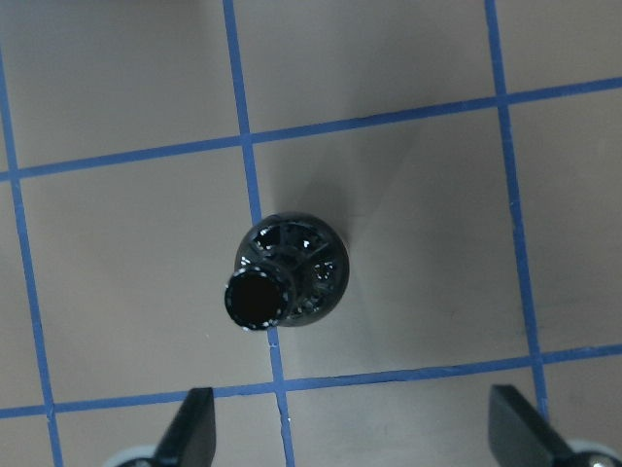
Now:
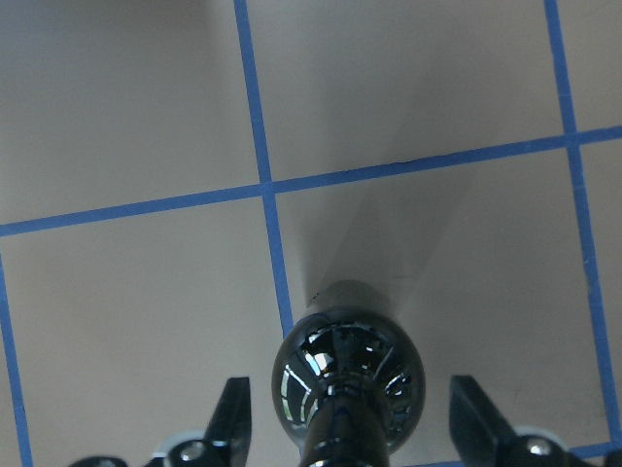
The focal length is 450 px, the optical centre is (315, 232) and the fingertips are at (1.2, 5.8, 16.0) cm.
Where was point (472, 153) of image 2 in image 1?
[418, 110]
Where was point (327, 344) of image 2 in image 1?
[275, 237]
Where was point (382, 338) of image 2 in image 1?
[320, 236]
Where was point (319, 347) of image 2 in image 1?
[269, 240]
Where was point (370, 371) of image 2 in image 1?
[305, 253]
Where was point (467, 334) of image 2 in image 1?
[412, 264]
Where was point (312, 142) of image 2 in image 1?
[284, 101]
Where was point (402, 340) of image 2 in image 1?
[337, 242]
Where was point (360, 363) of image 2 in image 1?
[298, 245]
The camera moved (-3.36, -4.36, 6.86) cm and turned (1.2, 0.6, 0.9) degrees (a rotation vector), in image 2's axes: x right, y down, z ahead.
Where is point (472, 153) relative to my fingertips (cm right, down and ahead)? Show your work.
Same point in image 1: (418, 110)
Lens distortion: small
Corrected for the turn = (418, 110) rotated by (-1.2, -0.6, -0.9) degrees = (411, 119)
Shift in x = 411 − 472 = -61 px
Pixels from centre = 411 − 315 = 96 px
Depth = (focal length × move right − pixels from centre × move ahead) / shift = (450 × (-3.36) − 96 × 6.86) / (-61) = (-1512 − 658.56) / (-61) = -2170.56 / (-61) = 35.6 cm
Right of the camera = (x − centre x) × depth / focal length = (472 − 315) × 35.6 / 450 = 12.4 cm
Down from the camera = (y − centre y) × depth / focal length = (153 − 232) × 35.6 / 450 = -6.2 cm
Offset = (right, down, depth) − fingertips = (12.4, -6.2, 35.6) − (1.2, 5.8, 16.0) = (11.2, -12.0, 19.6) cm
Would closing now pinch that exact spot? no
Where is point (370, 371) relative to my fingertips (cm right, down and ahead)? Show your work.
Same point in image 1: (305, 253)
Lens distortion: small
Corrected for the turn = (305, 253) rotated by (-1.2, -0.6, -0.9) degrees = (301, 263)
Shift in y = 263 − 371 = -108 px
Pixels from centre = 263 − 232 = 31 px
Depth = (focal length × move down − pixels from centre × move ahead) / shift = (450 × (-4.36) − 31 × 6.86) / (-108) = (-1962 − 212.66) / (-108) = -2174.66 / (-108) = 20.1 cm
Right of the camera = (x − centre x) × depth / focal length = (370 − 315) × 20.1 / 450 = 2.5 cm
Down from the camera = (y − centre y) × depth / focal length = (371 − 232) × 20.1 / 450 = 6.2 cm
Offset = (right, down, depth) − fingertips = (2.5, 6.2, 20.1) − (1.2, 5.8, 16.0) = (1.3, 0.4, 4.1) cm
Would closing now pinch that exact spot? no
